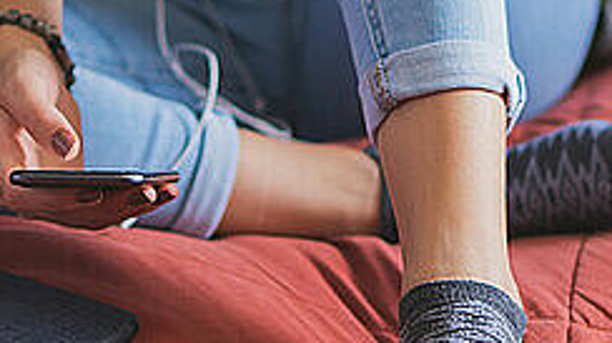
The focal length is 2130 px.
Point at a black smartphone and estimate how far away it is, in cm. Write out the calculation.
Position in the image: (91, 179)
Edge pixels: (8, 179), (179, 179)
Size in pixels = 179 - 8 = 171 px
True size ≈ 11.9 cm
Distance from the camera = focal length × true size / size in pixels = 2130 × 11.9 / 171 = 148.2 cm
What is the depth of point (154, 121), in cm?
172.2
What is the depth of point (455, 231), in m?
1.513
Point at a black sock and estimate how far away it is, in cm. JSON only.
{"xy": [588, 181], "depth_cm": 174.6}
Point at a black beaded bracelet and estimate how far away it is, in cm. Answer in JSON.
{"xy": [26, 26], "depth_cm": 168.8}
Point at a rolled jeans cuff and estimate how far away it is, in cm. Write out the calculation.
Position in the image: (440, 78)
Edge pixels: (359, 86), (517, 71)
Size in pixels = √((517 - 359)² + (86 - 71)²) = 159 px
True size ≈ 11.5 cm
Distance from the camera = focal length × true size / size in pixels = 2130 × 11.5 / 159 = 154.1 cm
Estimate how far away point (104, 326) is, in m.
1.561
